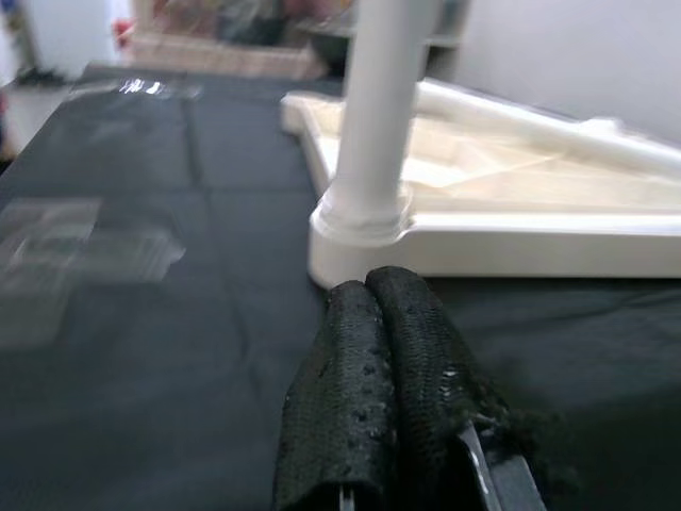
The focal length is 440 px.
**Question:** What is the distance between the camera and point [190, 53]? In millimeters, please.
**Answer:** 1090 mm

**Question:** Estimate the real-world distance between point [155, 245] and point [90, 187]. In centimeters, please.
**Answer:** 10.4 cm

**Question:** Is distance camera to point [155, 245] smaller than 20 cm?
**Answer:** No

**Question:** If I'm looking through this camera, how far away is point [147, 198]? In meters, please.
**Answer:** 0.321 m

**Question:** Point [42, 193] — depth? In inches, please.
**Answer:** 12.0 in

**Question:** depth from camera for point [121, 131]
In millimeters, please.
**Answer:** 437 mm

